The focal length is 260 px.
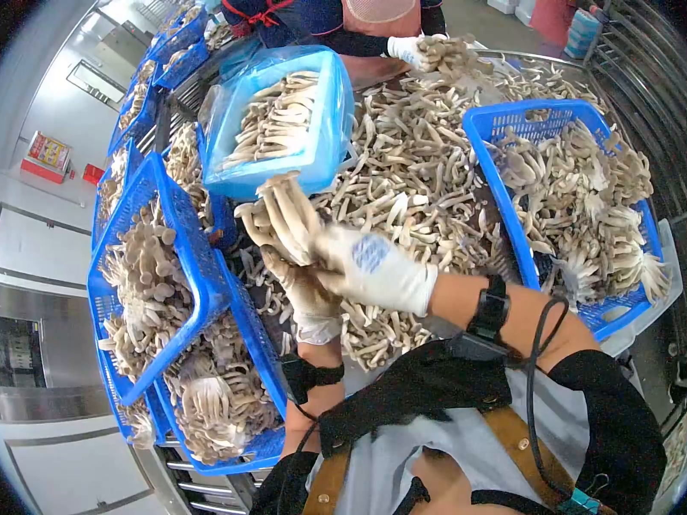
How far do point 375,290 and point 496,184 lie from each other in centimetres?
37.6

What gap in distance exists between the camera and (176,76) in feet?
4.354

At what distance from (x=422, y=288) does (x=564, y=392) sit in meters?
0.190

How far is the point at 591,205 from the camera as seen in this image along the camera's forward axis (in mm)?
431

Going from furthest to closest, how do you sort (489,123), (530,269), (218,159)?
(218,159) > (489,123) > (530,269)

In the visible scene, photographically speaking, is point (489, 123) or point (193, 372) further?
point (193, 372)

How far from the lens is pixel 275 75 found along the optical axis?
2.103 feet

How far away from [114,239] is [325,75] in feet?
2.469

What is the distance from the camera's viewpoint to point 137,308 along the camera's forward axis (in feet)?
1.363

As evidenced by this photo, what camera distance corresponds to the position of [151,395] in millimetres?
645

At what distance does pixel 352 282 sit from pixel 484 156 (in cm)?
41.3

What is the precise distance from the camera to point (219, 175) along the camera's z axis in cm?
55.5

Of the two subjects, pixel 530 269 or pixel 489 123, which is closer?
pixel 530 269

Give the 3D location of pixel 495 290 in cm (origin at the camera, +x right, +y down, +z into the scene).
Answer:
(16.6, 3.5, 25.2)

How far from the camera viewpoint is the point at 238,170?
0.531 metres

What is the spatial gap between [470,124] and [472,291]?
0.423 metres

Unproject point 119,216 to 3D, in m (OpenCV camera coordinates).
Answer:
(-0.642, -0.124, 0.546)

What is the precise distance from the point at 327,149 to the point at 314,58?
1.026 ft

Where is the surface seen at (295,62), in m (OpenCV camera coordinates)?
(-0.140, -0.552, 0.588)

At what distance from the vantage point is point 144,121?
1290mm

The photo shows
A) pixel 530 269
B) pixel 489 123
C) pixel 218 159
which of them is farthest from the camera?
pixel 218 159

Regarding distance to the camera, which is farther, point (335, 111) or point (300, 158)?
point (335, 111)

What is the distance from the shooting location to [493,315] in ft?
0.804
